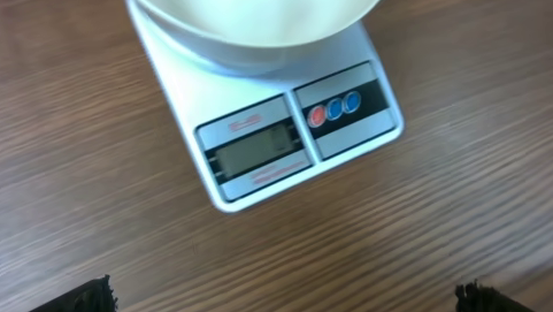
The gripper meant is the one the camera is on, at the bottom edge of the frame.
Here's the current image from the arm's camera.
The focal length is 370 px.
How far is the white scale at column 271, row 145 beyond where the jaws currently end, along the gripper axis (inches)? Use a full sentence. The approach depth from the fingertips to the white scale at column 271, row 145 is about 6.6 in.
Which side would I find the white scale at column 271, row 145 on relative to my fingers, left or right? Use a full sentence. To reach the white scale at column 271, row 145, the hand has to go left.
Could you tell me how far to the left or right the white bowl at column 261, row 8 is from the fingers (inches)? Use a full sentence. The lateral move that lines the hand up with the white bowl at column 261, row 8 is 0.9 in left.
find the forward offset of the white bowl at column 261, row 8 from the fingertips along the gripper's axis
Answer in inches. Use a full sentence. Along where the gripper points, the separation between its tips and the white bowl at column 261, row 8 is 8.0 in.
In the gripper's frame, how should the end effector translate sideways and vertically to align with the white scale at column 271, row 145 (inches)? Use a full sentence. The sideways and vertical offset from the gripper's axis to the white scale at column 271, row 145 is 0.6 in left and 1.0 in down.
